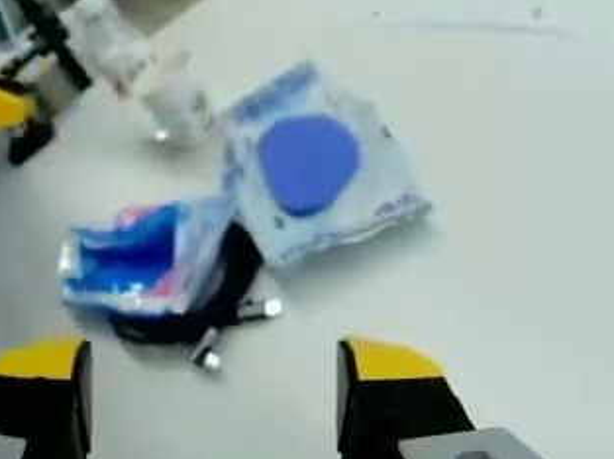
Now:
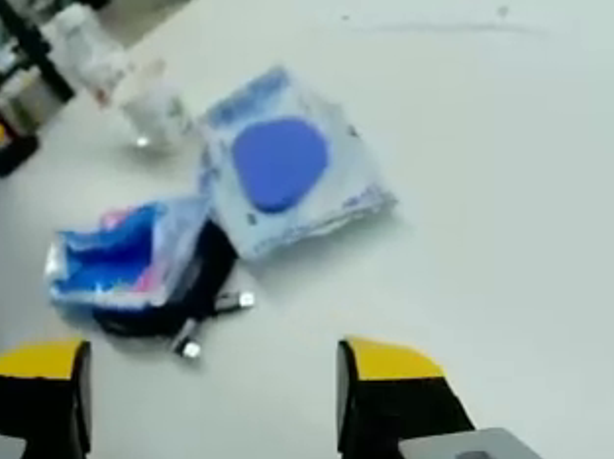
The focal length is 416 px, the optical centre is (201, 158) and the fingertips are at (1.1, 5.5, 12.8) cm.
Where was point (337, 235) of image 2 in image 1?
[371, 243]
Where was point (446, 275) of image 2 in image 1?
[482, 288]
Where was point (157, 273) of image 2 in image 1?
[179, 279]
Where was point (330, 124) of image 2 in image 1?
[362, 124]
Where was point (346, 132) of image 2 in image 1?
[379, 133]
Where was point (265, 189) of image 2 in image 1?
[292, 190]
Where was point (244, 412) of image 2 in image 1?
[266, 427]
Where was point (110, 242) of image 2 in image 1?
[128, 241]
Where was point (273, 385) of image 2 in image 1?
[298, 399]
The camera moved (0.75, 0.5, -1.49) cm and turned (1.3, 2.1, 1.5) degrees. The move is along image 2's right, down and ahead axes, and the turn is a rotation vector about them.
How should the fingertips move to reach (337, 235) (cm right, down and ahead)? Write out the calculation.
Match in image 1: (371, 243)
Lens distortion: too large to triangulate
Depth by eye ~ 25.4 cm
Right of the camera ~ 8.7 cm
Down from the camera ~ 4.9 cm
From the fingertips = (right, down, depth) - fingertips = (8.7, 4.9, 25.4) - (1.1, 5.5, 12.8) = (7.6, -0.6, 12.6) cm
Between the fingers? no
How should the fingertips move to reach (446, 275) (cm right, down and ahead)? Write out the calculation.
Match in image 1: (482, 288)
Lens distortion: too large to triangulate
Depth by eye ~ 19.2 cm
Right of the camera ~ 13.3 cm
Down from the camera ~ 6.4 cm
From the fingertips = (right, down, depth) - fingertips = (13.3, 6.4, 19.2) - (1.1, 5.5, 12.8) = (12.2, 0.9, 6.4) cm
Between the fingers? no
